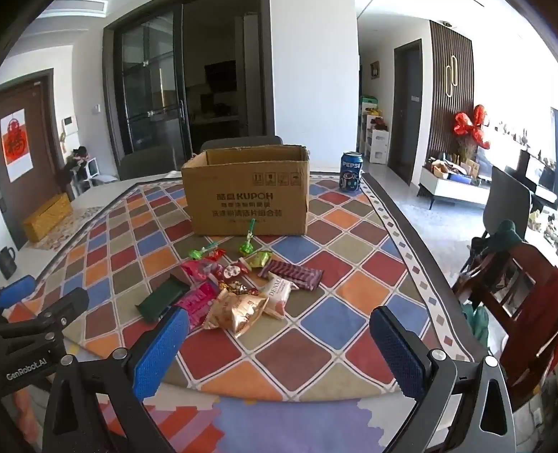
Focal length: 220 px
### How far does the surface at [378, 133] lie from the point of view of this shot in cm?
316.2 centimetres.

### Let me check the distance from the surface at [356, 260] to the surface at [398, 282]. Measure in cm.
8.6 centimetres.

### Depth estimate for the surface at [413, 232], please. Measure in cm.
43.2 centimetres.

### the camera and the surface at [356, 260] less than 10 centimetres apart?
No.

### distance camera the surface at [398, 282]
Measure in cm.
31.7 centimetres.

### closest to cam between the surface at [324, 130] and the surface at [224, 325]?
The surface at [224, 325].

